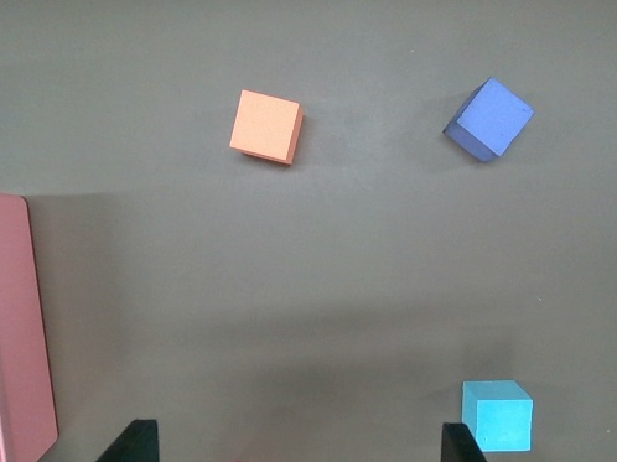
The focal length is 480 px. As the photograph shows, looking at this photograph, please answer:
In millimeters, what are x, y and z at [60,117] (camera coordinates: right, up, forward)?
(-285, 130, 569)

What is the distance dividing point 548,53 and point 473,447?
21.27 inches

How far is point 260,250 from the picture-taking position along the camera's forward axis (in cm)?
56.4

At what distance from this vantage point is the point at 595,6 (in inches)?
21.07

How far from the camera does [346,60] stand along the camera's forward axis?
55.1cm

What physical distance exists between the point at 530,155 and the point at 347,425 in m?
0.39

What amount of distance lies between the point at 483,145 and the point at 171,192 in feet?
1.15

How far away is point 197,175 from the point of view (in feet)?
1.85

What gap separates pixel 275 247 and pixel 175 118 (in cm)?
18.7

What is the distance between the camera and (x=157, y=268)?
57.1cm

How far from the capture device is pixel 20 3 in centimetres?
56.6

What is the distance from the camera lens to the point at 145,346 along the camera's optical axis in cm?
57.5

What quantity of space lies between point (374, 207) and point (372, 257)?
5.8 centimetres

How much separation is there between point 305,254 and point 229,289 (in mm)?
98

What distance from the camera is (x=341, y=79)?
0.55 metres

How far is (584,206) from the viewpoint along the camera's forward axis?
0.54 meters

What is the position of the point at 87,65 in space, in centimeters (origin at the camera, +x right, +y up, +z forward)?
(-25.1, 18.9, 56.5)

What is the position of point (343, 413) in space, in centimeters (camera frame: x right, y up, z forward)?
(4.3, -22.0, 56.7)
